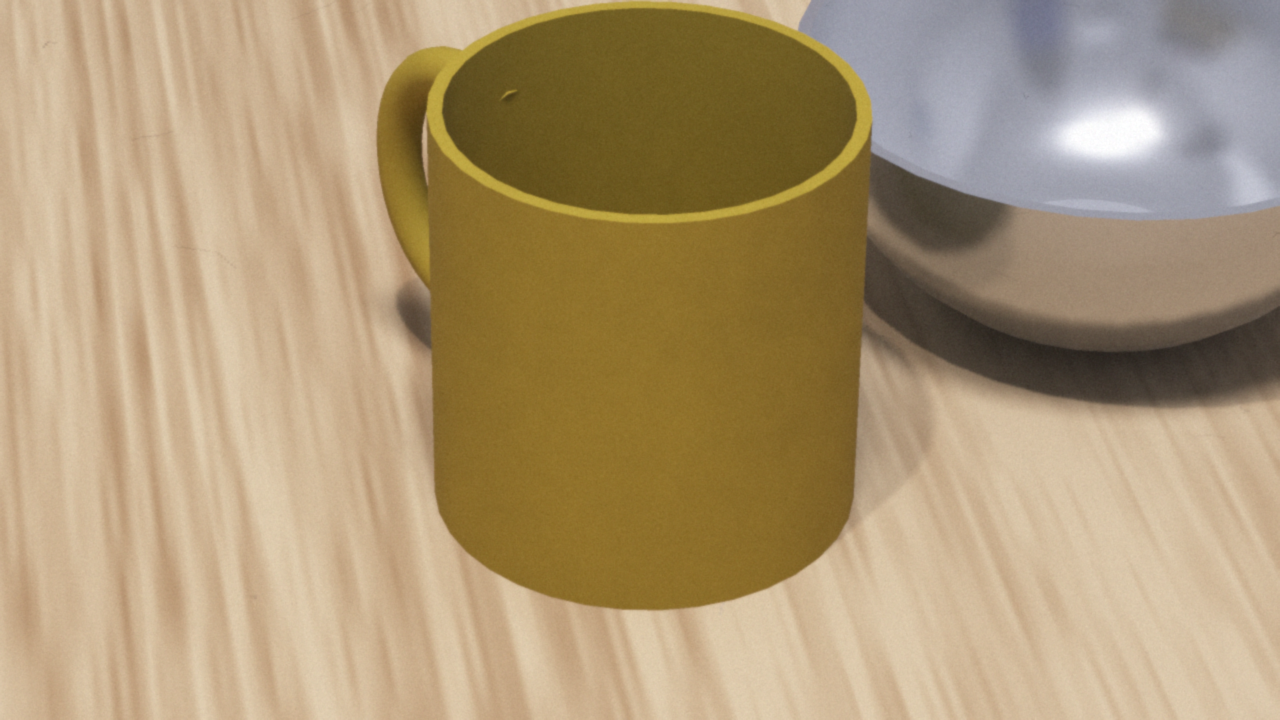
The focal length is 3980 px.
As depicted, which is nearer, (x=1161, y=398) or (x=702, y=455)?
(x=702, y=455)

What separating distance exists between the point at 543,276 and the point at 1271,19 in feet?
0.782

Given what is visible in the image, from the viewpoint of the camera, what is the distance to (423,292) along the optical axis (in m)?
0.896

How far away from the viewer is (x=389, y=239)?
915 millimetres

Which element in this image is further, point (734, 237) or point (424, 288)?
point (424, 288)

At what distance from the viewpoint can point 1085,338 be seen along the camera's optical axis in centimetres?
85.3

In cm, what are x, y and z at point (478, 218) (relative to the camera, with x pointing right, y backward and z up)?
(-3.1, -76.5, 2.7)

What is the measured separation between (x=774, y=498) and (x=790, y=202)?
6.8cm

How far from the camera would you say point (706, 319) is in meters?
0.762

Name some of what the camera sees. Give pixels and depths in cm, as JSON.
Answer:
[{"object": "bowl", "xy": [1078, 144], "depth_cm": 93.5}]

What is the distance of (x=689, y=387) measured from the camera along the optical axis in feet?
2.525

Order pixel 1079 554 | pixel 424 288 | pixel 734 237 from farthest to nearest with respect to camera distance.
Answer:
pixel 424 288, pixel 1079 554, pixel 734 237

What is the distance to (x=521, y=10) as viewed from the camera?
3.306 feet

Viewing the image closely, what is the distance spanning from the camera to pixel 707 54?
0.823 meters

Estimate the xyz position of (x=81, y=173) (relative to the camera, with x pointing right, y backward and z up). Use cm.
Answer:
(-13.2, -93.8, 4.4)

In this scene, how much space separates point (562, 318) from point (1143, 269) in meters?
0.134

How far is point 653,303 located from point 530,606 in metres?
0.077

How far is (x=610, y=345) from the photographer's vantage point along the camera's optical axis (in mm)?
764
